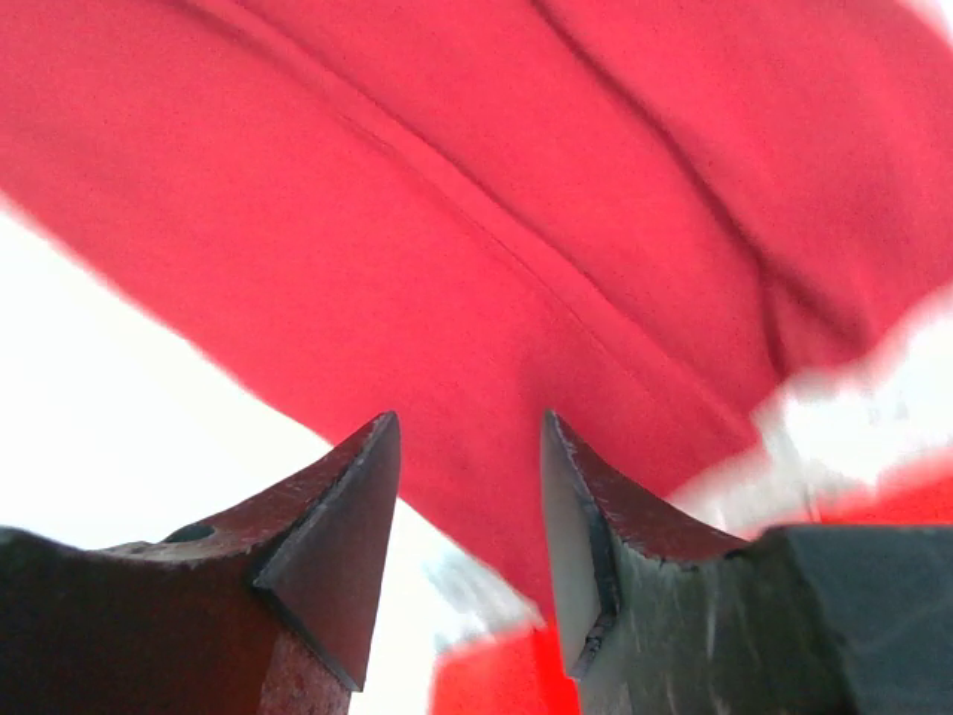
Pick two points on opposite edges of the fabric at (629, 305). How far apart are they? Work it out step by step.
Real size ≈ 31.5 cm
Edges: (142, 305), (910, 305)
Size in pixels = 910 - 142 = 768 px
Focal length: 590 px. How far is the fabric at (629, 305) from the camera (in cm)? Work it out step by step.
Depth = focal length × real size / size in pixels = 590 × 31.5 / 768 = 24.2 cm
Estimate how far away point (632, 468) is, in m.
0.262
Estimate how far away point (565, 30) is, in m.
0.197
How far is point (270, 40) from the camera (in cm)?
19.8
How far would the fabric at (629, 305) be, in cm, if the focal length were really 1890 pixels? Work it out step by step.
Depth = focal length × real size / size in pixels = 1890 × 31.5 / 768 = 77.5 cm
